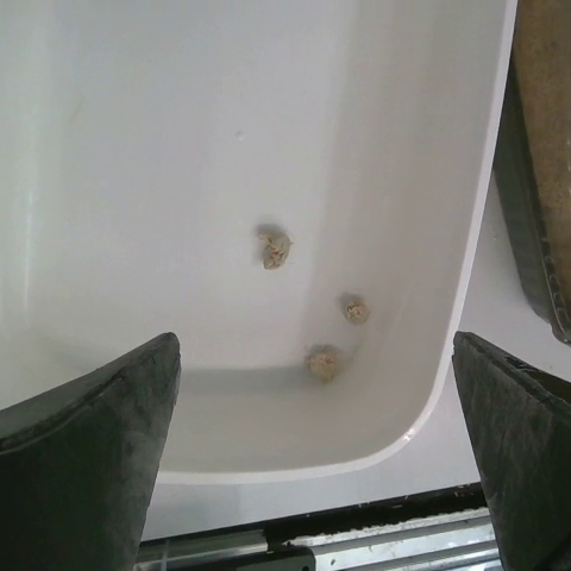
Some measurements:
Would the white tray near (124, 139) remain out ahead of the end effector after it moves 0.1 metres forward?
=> yes
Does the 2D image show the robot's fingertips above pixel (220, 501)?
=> yes
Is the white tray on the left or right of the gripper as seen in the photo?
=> left
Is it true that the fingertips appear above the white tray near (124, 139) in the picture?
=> no
